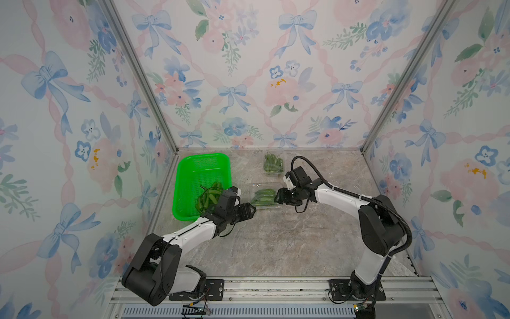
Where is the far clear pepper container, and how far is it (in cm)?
(273, 165), 111.2 cm
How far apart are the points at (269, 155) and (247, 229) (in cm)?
43.8
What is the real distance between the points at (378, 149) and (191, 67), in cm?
108.7
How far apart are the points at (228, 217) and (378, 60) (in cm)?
91.4
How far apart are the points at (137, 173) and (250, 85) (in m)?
0.660
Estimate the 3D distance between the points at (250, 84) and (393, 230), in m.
0.819
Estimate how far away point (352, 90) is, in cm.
97.2
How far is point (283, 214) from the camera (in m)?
0.958
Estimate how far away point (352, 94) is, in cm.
98.7
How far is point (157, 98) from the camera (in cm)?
100.1
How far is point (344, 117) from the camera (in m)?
1.092
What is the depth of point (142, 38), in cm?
79.4
